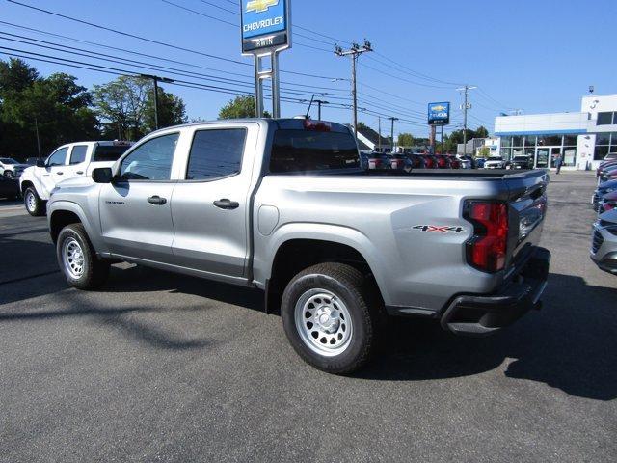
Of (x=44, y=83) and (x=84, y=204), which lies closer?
(x=84, y=204)

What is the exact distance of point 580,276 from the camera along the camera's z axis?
6.43m

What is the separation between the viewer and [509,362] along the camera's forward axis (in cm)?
380

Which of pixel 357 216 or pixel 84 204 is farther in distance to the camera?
pixel 84 204

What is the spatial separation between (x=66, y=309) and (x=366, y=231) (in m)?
3.65

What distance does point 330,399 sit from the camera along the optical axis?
3258 mm

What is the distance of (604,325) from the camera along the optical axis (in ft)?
15.0

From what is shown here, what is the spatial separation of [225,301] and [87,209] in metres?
1.92

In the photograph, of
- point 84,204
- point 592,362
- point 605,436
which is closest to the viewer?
point 605,436

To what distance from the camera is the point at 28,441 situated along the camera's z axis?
2.79 metres

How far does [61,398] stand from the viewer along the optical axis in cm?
327

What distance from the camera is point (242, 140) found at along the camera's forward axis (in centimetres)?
415

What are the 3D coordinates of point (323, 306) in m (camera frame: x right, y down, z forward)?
(0.12, 0.58, 3.67)

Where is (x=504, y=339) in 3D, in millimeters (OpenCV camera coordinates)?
(1761, 965, 4254)

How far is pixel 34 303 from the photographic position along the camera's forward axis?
5348mm

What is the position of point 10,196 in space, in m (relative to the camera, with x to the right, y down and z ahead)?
(-11.56, -1.36, 18.36)

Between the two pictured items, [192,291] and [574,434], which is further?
[192,291]

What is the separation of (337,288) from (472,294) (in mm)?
943

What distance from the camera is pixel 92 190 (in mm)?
5438

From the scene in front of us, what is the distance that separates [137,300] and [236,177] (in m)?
2.28

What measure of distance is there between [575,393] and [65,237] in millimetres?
5589

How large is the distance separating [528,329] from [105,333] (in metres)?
3.98

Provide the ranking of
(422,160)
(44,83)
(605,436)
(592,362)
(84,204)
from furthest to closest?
(44,83) → (422,160) → (84,204) → (592,362) → (605,436)
